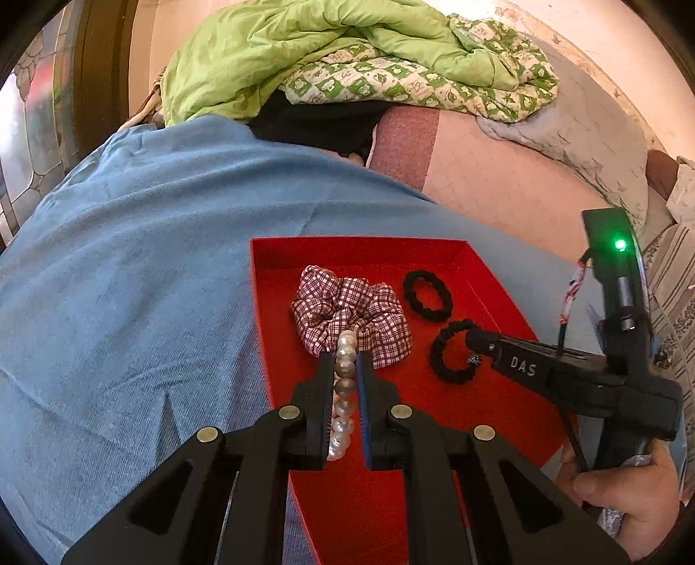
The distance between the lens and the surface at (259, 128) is 40 centimeters.
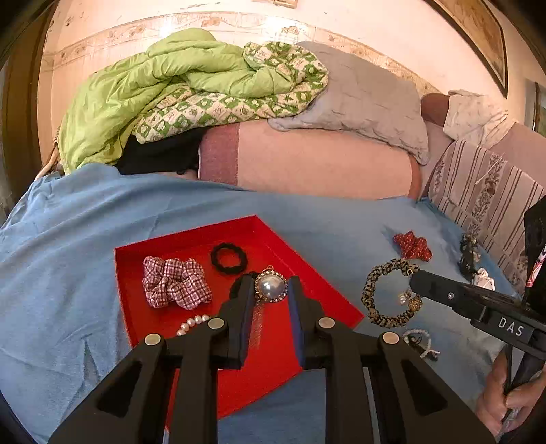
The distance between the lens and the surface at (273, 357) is 19 centimeters.
